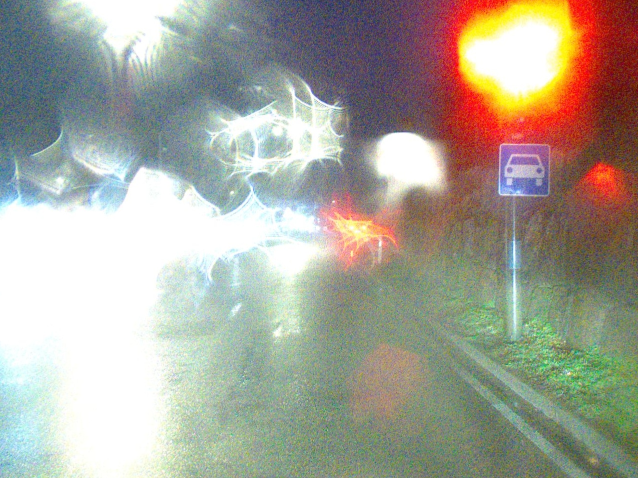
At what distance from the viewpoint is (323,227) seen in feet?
232

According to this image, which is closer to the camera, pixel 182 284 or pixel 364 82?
pixel 182 284

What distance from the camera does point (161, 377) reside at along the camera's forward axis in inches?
317

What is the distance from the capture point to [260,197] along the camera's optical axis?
70489mm

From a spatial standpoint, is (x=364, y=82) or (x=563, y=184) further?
(x=364, y=82)

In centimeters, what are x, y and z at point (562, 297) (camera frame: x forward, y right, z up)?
(956, 288, -66)

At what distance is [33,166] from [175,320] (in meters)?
8.29

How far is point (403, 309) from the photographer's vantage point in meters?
14.9

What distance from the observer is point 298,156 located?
70.5 m

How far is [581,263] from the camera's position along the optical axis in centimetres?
955

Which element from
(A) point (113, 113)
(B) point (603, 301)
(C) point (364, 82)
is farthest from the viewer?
(A) point (113, 113)

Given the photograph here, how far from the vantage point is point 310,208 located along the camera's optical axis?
70741 mm

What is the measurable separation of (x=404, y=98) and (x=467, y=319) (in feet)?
44.3

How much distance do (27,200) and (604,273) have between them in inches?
555

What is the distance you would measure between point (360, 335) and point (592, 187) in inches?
150

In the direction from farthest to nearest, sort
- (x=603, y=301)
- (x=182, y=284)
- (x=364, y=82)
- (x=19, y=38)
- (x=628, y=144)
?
(x=364, y=82)
(x=182, y=284)
(x=19, y=38)
(x=628, y=144)
(x=603, y=301)

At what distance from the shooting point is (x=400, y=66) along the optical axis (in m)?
24.2

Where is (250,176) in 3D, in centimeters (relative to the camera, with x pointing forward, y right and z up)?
(7033, -597, 521)

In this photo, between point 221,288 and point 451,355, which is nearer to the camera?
point 451,355

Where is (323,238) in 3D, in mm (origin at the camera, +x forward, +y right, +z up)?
(70650, 392, 55)

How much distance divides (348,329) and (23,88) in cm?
1124

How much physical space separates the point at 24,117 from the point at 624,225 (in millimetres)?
15061

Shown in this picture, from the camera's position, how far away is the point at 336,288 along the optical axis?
19.9 metres
